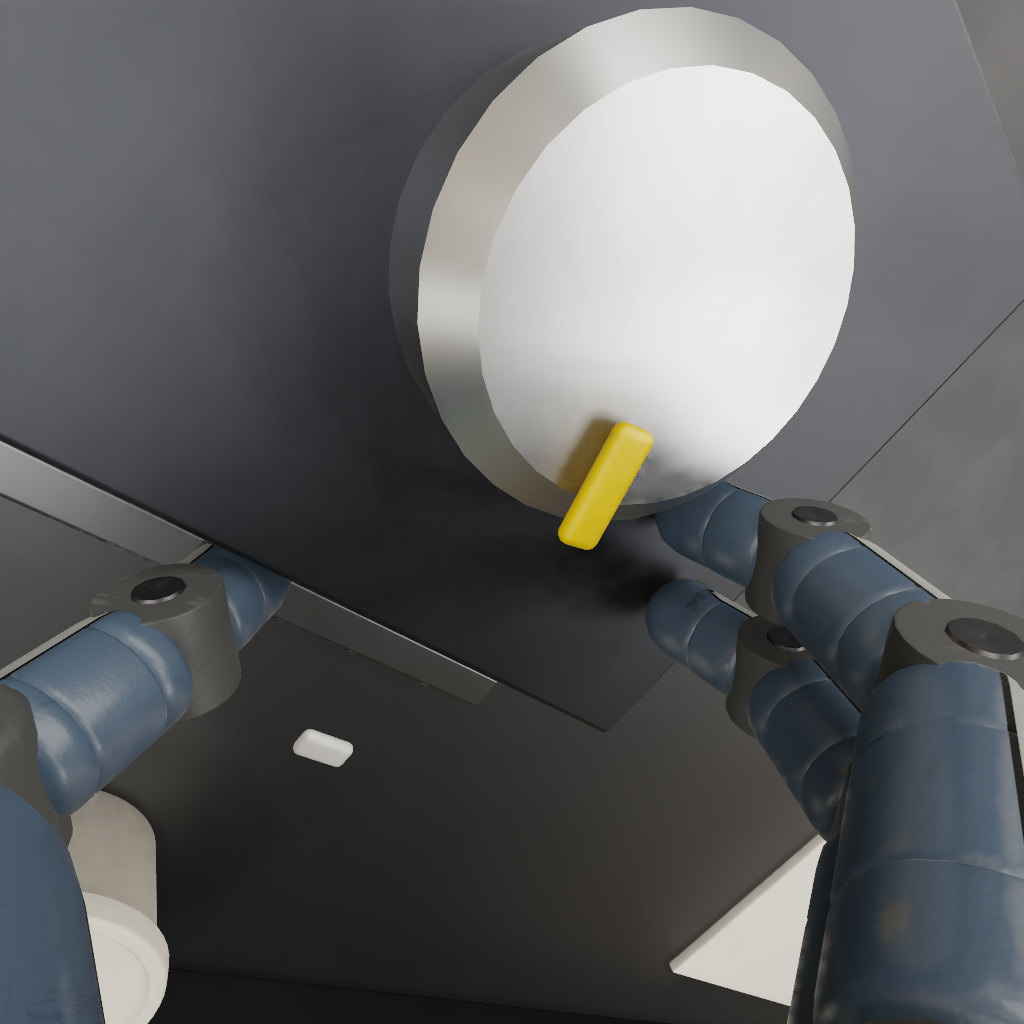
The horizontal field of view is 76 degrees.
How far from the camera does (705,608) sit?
0.402 ft

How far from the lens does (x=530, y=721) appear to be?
12.78 inches

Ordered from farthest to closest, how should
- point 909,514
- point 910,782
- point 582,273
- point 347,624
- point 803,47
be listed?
point 909,514 → point 347,624 → point 803,47 → point 582,273 → point 910,782

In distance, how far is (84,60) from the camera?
0.073 m

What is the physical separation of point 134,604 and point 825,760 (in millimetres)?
101

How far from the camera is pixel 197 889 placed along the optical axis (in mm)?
304

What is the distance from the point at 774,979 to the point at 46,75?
2.374 ft

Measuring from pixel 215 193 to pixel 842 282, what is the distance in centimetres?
8.2

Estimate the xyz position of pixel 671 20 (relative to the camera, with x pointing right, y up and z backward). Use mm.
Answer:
(17, 53, -70)

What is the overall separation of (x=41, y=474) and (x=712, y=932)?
53.2 cm

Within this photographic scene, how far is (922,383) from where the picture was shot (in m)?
0.137

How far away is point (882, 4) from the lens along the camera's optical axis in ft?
0.322

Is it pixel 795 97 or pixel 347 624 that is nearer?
pixel 795 97

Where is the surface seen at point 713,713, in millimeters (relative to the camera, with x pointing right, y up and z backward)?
(114, -114, -371)

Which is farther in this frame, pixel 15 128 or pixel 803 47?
pixel 803 47

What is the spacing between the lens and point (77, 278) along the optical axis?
8.2cm

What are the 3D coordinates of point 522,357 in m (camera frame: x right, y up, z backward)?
(0.001, 0.018, -0.078)

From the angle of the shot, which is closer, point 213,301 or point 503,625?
point 213,301

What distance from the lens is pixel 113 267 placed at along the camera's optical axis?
0.270 ft

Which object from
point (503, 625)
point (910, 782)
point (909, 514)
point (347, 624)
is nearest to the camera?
point (910, 782)

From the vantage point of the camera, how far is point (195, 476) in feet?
0.320

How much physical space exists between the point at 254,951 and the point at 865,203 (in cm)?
40.7
